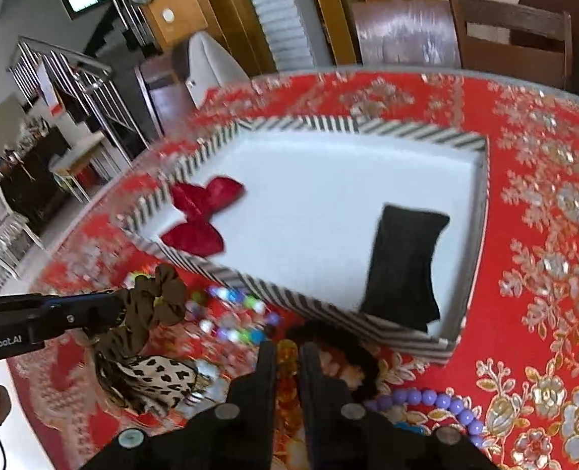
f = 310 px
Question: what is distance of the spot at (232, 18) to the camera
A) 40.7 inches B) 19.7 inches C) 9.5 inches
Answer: A) 40.7 inches

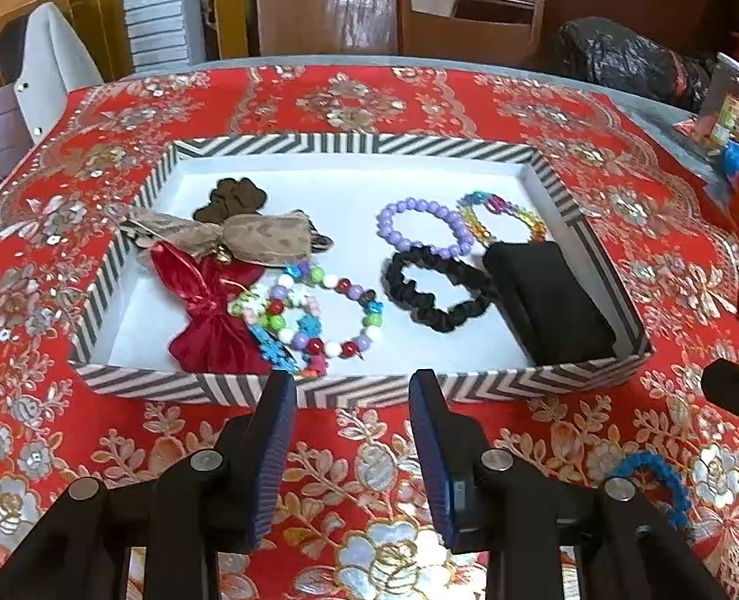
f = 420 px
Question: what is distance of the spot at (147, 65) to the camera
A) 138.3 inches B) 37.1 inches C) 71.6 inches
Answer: B) 37.1 inches

